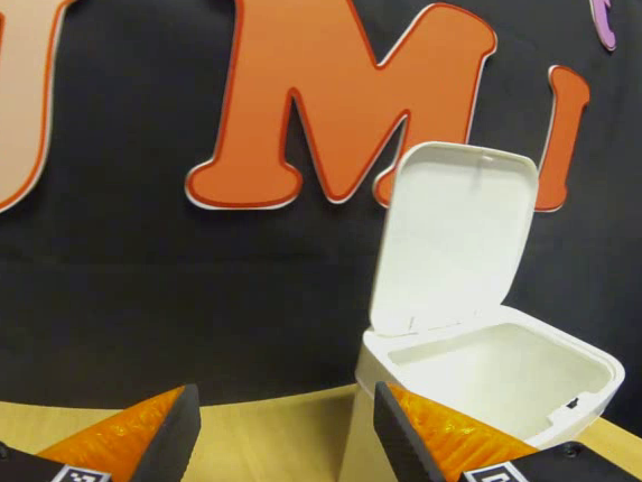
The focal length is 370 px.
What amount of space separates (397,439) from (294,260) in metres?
0.344

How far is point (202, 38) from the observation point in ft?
0.918

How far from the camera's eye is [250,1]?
270 mm

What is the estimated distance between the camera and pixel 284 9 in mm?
286

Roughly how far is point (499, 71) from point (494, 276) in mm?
318

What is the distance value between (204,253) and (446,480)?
0.369 m

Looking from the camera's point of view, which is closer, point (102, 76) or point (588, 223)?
point (102, 76)

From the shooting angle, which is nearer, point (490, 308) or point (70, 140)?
point (70, 140)

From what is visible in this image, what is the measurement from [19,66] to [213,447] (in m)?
0.648

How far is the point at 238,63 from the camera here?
302 millimetres

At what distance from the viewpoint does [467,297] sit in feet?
1.214

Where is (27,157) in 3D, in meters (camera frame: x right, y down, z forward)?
(-0.293, -0.096, 0.263)

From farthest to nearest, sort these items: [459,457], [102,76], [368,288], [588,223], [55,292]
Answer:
[588,223], [368,288], [55,292], [102,76], [459,457]

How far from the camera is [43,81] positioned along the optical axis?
23.5 cm

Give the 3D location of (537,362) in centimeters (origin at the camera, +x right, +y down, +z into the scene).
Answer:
(25.1, 15.6, 33.6)

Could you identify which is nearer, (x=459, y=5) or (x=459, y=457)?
(x=459, y=457)

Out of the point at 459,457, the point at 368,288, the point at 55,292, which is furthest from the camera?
the point at 368,288

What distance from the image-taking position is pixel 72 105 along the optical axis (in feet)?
0.862

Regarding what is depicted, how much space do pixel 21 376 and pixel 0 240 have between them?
27.7 centimetres

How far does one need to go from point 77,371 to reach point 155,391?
129 mm

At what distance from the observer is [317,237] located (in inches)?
17.34

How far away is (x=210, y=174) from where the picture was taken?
0.351m

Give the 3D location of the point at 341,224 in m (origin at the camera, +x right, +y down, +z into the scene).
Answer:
(0.025, -0.023, 0.443)
